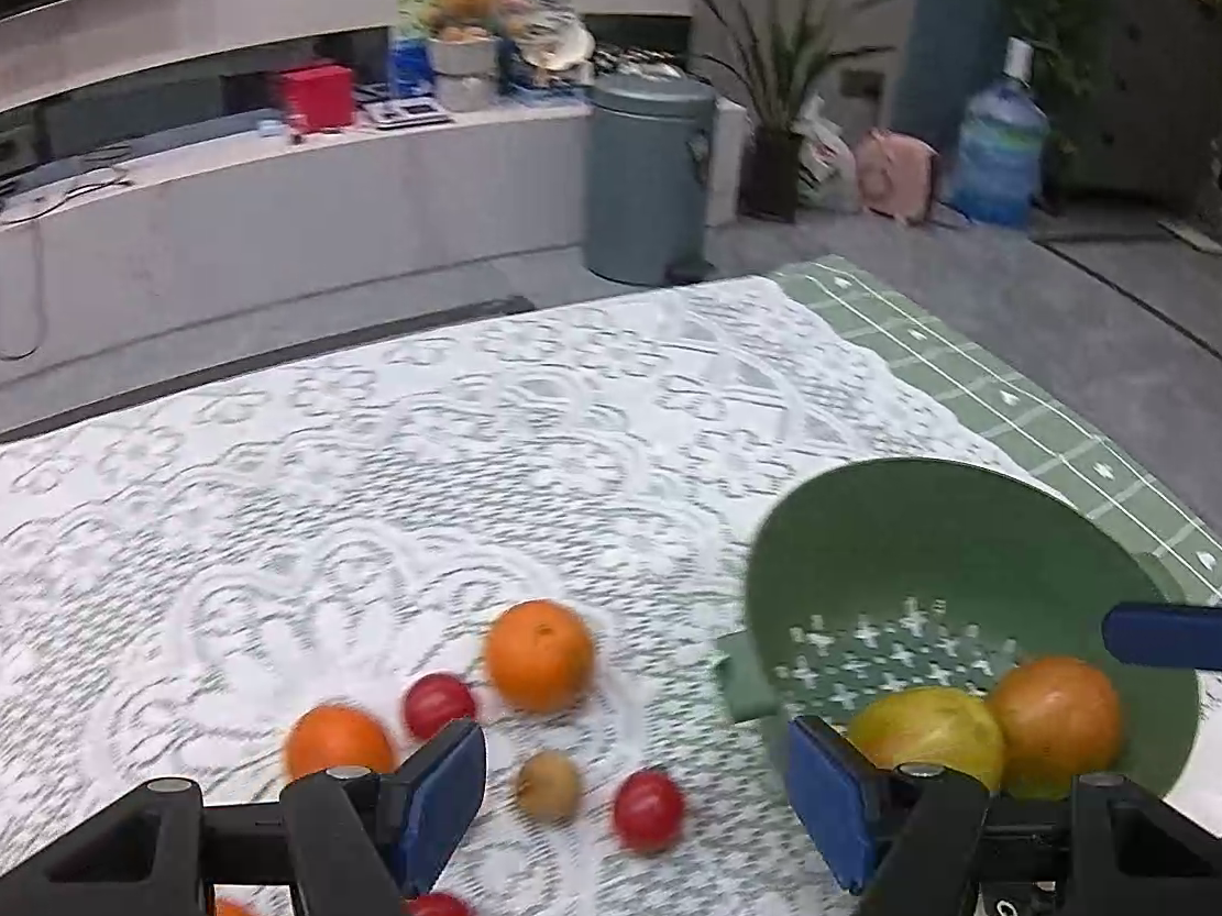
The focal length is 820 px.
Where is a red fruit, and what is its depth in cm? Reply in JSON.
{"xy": [650, 805], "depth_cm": 29.1}
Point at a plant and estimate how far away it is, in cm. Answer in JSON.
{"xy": [779, 65], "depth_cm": 172.4}
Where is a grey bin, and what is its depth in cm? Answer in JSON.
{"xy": [650, 135], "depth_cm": 140.0}
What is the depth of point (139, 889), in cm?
6.4
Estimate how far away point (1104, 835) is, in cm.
7.7
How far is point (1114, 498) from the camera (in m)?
0.493
